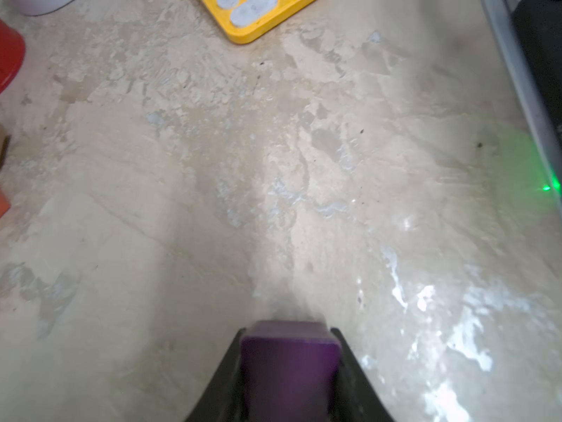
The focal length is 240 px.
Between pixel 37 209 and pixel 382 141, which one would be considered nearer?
pixel 382 141

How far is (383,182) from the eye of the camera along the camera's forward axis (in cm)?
11.4

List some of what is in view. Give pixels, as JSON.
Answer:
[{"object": "dark-purple brick", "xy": [289, 365]}]

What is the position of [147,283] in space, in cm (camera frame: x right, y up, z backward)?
(-6.7, -3.4, -12.3)

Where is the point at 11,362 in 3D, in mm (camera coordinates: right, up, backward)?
(-136, -72, -126)

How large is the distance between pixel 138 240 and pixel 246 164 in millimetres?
70

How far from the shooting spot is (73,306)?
0.419 feet

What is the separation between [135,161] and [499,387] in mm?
201

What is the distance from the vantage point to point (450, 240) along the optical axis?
0.335 ft

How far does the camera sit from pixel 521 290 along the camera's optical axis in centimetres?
9.2

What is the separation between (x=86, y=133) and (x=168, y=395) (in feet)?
0.516

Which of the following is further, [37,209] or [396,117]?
[37,209]

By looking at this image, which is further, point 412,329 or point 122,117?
point 122,117

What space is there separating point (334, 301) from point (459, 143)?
0.311ft

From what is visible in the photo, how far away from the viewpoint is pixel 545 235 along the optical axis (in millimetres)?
95

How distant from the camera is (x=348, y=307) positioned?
0.336 feet

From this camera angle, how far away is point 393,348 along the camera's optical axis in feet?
0.312

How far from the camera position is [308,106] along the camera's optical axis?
0.134 meters
